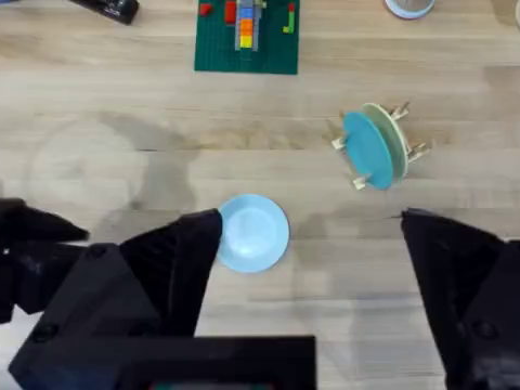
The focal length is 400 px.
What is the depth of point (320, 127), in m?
0.609
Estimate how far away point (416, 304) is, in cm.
58.1
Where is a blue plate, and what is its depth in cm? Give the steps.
Position in the image: (255, 238)
Opposite edges: (253, 194), (253, 272)
Size in pixels = 272 − 194 = 78 px
Actual size ≈ 11.4 cm
Distance from the camera = focal length × actual size / size in pixels = 400 × 11.4 / 78 = 58.5 cm
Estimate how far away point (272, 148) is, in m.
0.603
